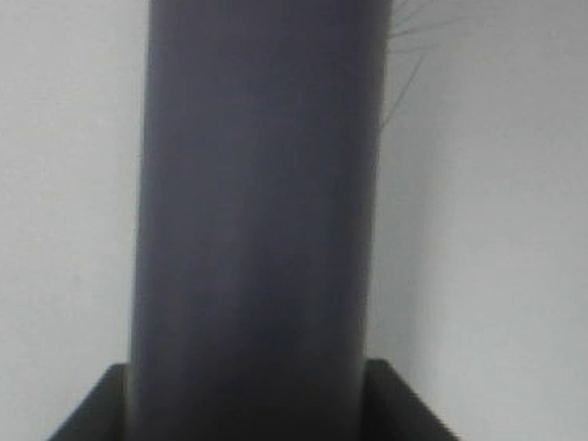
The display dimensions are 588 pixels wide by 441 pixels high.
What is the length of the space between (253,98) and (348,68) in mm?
12

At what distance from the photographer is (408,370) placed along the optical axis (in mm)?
238

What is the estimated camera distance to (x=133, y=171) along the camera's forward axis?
218mm

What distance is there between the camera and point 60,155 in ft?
0.706

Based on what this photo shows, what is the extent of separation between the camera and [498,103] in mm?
220

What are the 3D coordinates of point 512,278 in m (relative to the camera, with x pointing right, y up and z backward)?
(0.063, -0.017, -0.233)

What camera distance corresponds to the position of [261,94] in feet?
0.287

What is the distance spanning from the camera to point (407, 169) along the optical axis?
0.223 metres

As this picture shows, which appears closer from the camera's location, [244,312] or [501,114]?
[244,312]

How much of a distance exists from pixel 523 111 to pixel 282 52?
0.149m

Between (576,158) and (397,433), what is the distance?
0.498 ft

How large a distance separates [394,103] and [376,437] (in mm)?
134

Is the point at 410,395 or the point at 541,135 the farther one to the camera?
the point at 541,135

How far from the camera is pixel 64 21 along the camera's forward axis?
20.7 cm

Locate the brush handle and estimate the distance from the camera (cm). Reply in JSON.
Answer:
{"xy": [260, 179], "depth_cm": 8.8}

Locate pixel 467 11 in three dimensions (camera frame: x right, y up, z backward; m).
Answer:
(0.046, 0.055, -0.213)

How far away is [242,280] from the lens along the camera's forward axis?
0.291 ft
